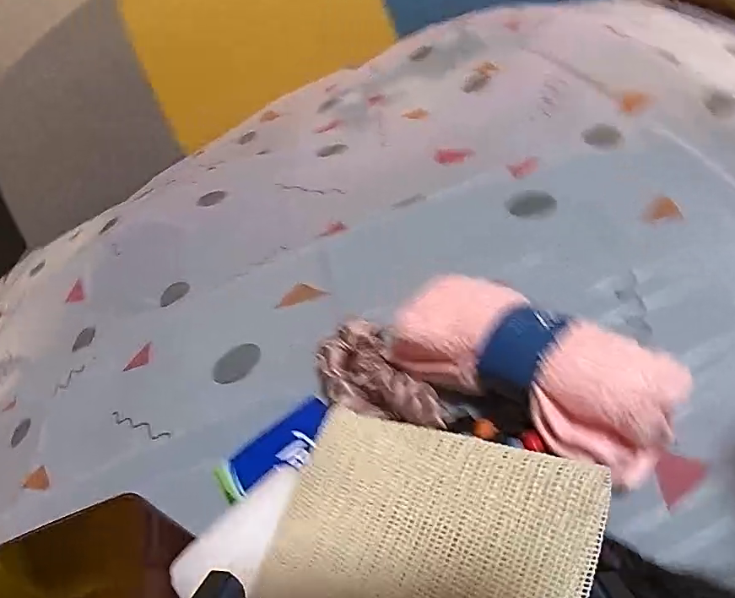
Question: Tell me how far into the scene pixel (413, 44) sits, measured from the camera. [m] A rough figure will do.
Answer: Around 0.65 metres

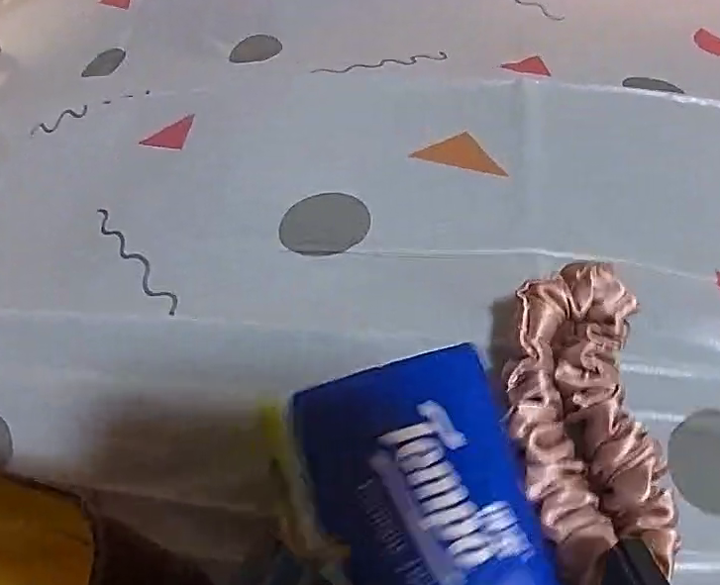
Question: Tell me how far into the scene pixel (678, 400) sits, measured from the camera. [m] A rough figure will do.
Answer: Around 0.15 metres

